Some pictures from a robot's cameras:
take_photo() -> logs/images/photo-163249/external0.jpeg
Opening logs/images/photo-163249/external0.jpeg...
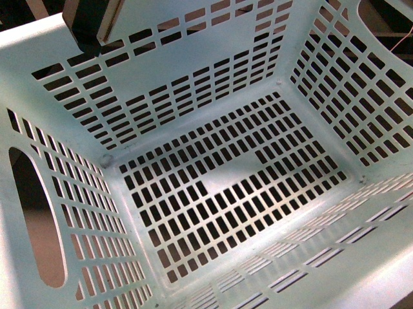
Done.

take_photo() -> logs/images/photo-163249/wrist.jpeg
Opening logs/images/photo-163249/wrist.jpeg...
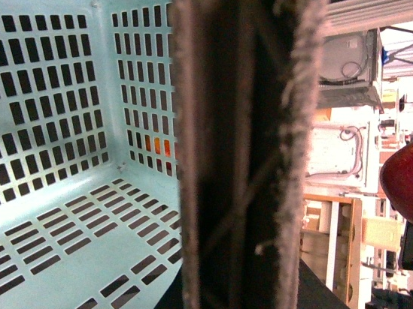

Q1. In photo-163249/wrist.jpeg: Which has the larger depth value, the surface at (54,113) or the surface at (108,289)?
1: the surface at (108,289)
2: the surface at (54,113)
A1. 2

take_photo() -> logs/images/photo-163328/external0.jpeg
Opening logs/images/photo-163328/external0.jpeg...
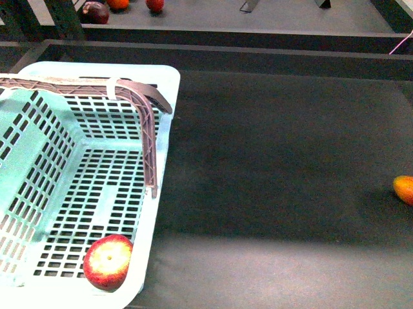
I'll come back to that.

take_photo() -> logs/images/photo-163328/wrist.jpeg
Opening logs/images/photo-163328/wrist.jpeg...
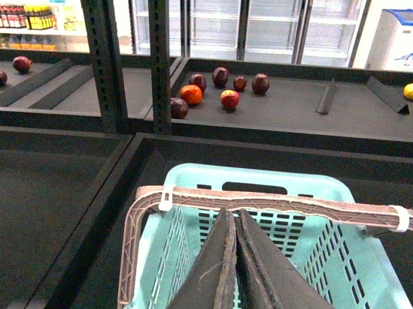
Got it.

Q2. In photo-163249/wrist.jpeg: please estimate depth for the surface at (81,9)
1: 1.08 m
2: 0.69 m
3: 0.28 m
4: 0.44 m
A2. 3

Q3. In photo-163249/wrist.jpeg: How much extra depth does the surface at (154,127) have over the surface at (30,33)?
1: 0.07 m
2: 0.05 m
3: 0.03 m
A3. 1

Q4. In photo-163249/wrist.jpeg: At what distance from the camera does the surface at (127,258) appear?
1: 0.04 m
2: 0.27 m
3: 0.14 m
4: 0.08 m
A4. 2

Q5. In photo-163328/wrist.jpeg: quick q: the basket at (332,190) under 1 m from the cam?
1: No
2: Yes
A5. 2

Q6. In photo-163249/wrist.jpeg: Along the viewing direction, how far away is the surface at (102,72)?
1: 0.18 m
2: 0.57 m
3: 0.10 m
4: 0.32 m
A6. 4

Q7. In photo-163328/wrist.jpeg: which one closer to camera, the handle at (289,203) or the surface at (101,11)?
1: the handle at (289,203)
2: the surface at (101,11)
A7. 1

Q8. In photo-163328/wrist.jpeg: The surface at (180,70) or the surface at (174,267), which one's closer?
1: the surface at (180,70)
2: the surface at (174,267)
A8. 2

